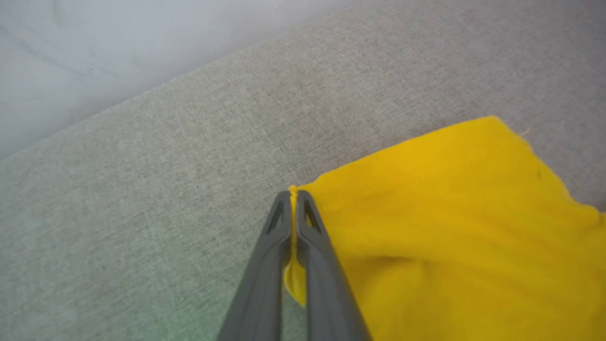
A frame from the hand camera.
<question>Depth to the pale wall at (x=119, y=47), please.</question>
<answer>0.191 metres</answer>
<question>the surface at (x=409, y=59) further from lens than the surface at (x=181, y=167)</question>
<answer>yes</answer>
<question>The surface at (x=462, y=127) is how far from the camera?</question>
<answer>0.125 metres</answer>
<question>what is distance of the surface at (x=549, y=129) to the camera</question>
<answer>0.127 metres</answer>
<question>Is the surface at (x=277, y=66) more distant from the camera than 0.1 metres?</question>
<answer>yes</answer>
